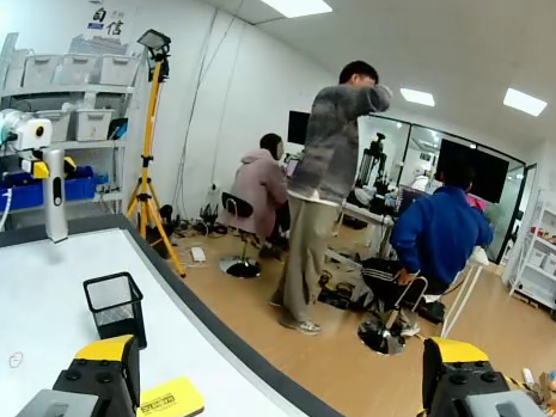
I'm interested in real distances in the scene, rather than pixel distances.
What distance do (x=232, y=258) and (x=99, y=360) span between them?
2.311 m

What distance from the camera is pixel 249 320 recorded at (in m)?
1.517

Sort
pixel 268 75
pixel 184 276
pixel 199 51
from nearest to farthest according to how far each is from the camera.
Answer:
pixel 184 276, pixel 199 51, pixel 268 75

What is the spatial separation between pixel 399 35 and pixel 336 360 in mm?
3169

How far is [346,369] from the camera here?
119.5 cm

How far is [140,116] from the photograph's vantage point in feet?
6.847

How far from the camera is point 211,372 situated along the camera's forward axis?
292 millimetres

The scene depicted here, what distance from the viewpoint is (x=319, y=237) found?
1333 mm

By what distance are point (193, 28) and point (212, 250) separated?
8.105 ft

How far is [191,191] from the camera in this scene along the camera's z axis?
2856mm

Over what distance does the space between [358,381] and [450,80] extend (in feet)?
12.331

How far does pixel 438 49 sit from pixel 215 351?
3.297 metres

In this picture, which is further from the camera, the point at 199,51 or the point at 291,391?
the point at 199,51

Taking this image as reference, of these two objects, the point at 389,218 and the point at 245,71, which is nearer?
the point at 389,218

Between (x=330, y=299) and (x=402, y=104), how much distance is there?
15.038ft

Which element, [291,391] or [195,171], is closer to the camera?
[291,391]

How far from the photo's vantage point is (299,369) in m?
1.168

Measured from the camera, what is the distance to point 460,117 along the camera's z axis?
3749 mm

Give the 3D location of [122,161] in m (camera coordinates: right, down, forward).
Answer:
(-1.371, -0.444, 1.908)

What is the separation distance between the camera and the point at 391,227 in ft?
5.661

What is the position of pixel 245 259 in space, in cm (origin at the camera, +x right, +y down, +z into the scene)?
(-28.6, 45.1, 218.4)

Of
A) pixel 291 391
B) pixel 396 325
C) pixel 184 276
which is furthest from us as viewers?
pixel 184 276

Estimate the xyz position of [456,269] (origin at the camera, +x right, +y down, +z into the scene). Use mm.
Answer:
(974, 308, 1097)
